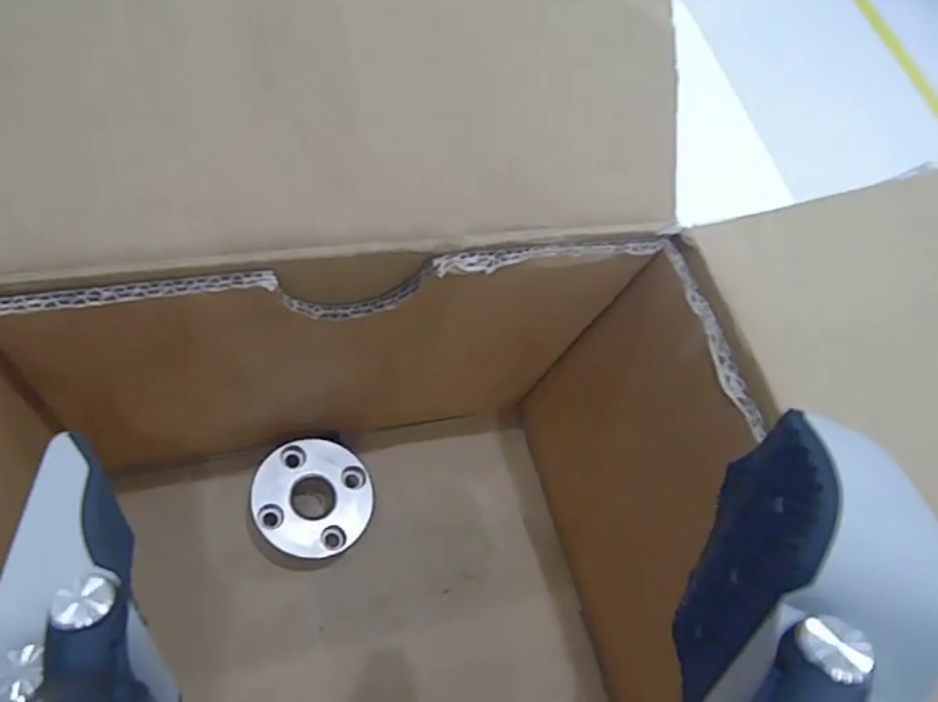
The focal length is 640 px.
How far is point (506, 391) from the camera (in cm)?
32.7
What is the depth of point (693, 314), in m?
0.217
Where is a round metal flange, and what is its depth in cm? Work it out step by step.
Pixel: (310, 500)
Opposite edges: (250, 499), (373, 499)
Apparent size = 373 - 250 = 123 px
Actual size ≈ 5.6 cm
Depth = focal length * actual size / apparent size = 640 * 5.6 / 123 = 29.1 cm
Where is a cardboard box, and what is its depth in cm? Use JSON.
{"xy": [292, 120], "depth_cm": 18.2}
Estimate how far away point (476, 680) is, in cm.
30.7
